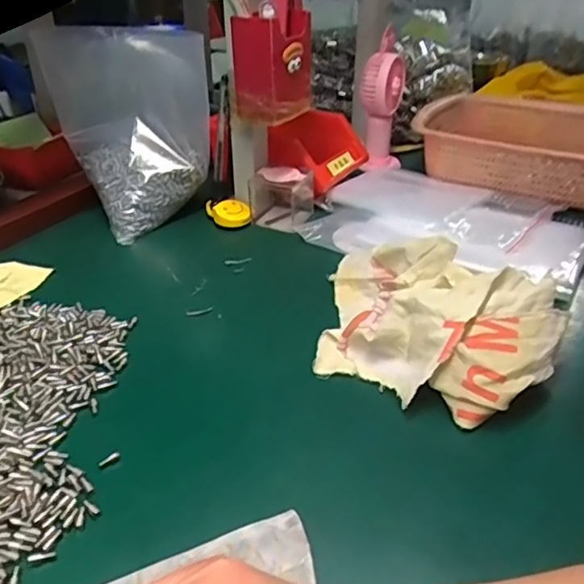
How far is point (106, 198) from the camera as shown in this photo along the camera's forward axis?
0.664 meters

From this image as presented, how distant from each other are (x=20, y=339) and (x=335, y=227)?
34.2 centimetres

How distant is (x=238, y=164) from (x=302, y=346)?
0.908 ft

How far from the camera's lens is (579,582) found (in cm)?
26.4

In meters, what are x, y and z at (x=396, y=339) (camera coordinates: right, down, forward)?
(0.079, 0.036, 0.448)

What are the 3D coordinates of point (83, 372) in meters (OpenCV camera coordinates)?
(-0.161, 0.062, 0.460)

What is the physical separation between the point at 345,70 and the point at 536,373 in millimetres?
674

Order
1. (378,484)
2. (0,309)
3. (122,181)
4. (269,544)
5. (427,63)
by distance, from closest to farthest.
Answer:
(269,544)
(378,484)
(0,309)
(122,181)
(427,63)

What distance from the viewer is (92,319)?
516 millimetres

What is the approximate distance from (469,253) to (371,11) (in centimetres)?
44.0

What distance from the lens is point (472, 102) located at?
0.859m

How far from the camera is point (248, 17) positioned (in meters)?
0.565

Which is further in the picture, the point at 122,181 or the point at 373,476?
the point at 122,181

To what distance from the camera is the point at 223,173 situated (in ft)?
2.267

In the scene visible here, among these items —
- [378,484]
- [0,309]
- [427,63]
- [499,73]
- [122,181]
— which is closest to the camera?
[378,484]

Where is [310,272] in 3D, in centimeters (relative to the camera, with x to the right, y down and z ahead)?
(1.9, -2.0, 59.5)

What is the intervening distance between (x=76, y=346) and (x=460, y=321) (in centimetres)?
29.9

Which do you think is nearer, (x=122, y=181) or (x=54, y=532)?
(x=54, y=532)

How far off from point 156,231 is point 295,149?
0.189 meters

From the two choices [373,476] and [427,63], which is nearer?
[373,476]

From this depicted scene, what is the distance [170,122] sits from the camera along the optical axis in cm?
65.1

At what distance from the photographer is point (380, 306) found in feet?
1.532

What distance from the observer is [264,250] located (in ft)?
2.130
